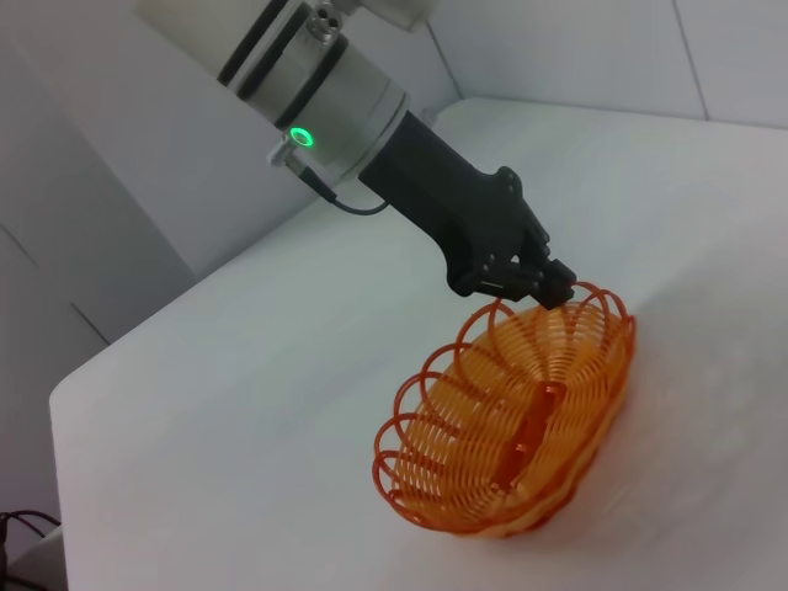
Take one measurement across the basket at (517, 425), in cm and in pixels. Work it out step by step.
True size: about 15.2 cm
Edge pixels: (436, 531), (562, 305)
Size in pixels = sqrt((562 - 436)^2 + (531 - 305)^2) = 259 px
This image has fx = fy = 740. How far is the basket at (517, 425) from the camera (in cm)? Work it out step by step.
Distance = focal length * true size / size in pixels = 740 * 15.2 / 259 = 43.4 cm
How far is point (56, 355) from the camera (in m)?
1.201
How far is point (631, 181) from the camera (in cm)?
59.6
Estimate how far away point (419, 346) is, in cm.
55.6
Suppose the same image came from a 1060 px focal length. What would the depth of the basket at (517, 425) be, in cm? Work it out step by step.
Distance = focal length * true size / size in pixels = 1060 * 15.2 / 259 = 62.2 cm
